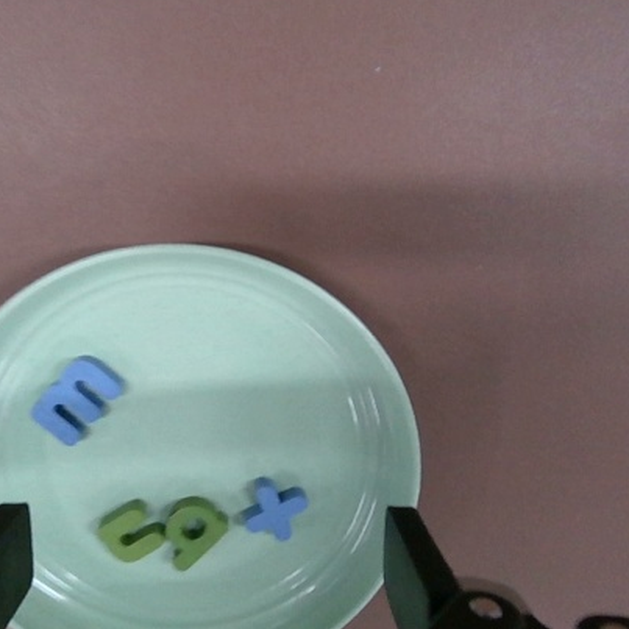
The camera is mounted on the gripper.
* **green plate (x, y):** [208, 320]
